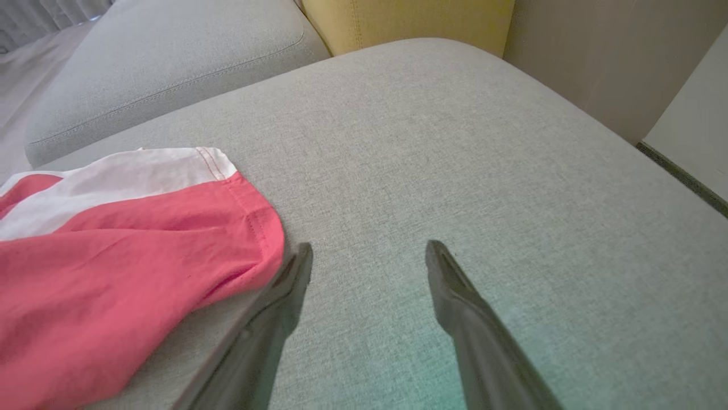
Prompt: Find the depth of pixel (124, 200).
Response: approx. 17 centimeters

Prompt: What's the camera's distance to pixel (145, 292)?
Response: approx. 14 centimeters

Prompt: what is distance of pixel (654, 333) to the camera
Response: approx. 13 centimeters

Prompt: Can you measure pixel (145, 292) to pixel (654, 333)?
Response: approx. 25 centimeters

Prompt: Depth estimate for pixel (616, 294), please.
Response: approx. 14 centimeters

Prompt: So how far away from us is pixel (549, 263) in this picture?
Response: approx. 15 centimeters

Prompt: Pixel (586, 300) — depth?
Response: approx. 14 centimeters

